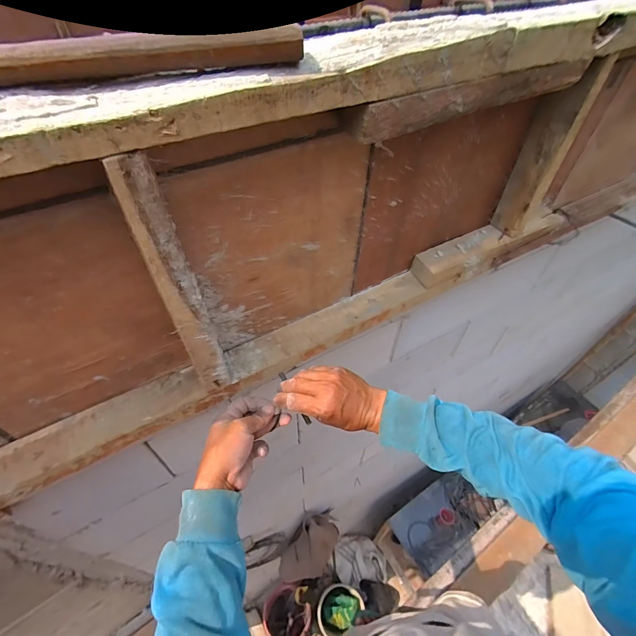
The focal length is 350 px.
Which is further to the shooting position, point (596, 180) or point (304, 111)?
point (596, 180)

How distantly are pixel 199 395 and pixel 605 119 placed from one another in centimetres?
87.5

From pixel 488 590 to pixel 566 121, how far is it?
1.442 metres

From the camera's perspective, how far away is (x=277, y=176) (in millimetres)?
388

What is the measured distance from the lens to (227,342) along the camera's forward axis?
542 mm

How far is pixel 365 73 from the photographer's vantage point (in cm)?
30.3

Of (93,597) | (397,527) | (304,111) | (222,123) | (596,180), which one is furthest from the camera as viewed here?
(397,527)

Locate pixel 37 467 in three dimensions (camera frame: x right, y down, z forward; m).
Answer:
(-0.341, 0.182, 0.431)

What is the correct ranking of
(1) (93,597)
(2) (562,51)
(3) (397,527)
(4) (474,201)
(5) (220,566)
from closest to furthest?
(5) (220,566)
(2) (562,51)
(4) (474,201)
(1) (93,597)
(3) (397,527)

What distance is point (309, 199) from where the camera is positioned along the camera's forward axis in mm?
440

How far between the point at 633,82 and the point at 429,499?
2.302 meters

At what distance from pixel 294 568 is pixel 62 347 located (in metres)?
1.841

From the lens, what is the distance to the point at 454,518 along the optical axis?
222.4cm

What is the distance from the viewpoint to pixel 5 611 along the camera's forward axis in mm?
729

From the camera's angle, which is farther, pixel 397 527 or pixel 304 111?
pixel 397 527

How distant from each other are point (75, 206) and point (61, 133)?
10.4 cm

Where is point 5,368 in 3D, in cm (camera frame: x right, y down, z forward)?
(-33.3, 5.4, 37.8)

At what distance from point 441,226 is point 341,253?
0.210 metres

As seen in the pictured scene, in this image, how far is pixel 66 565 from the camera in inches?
30.48

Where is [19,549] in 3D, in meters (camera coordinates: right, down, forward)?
(-0.540, 0.418, 0.640)

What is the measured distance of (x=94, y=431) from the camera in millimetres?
460

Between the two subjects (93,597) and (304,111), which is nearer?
(304,111)

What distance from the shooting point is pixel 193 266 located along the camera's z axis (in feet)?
1.347
